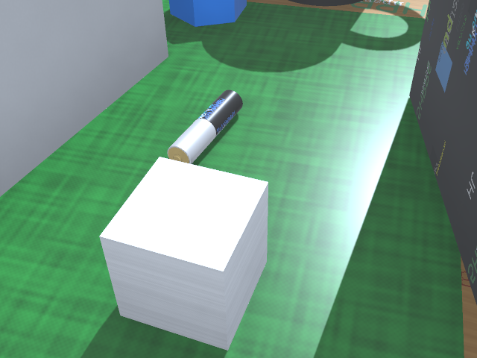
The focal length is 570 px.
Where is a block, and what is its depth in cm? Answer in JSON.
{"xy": [188, 250], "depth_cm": 14.2}
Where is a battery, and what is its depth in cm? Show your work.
Position in the image: (206, 127)
Edges: (196, 119), (215, 137)
Apparent size = √((215 - 196)² + (137 - 119)²) = 26 px
Physical size ≈ 1.0 cm
Depth = focal length × physical size / apparent size = 570 × 1.0 / 26 = 21.9 cm
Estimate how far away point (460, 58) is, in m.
0.19
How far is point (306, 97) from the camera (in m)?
0.26
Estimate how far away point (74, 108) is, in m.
0.23
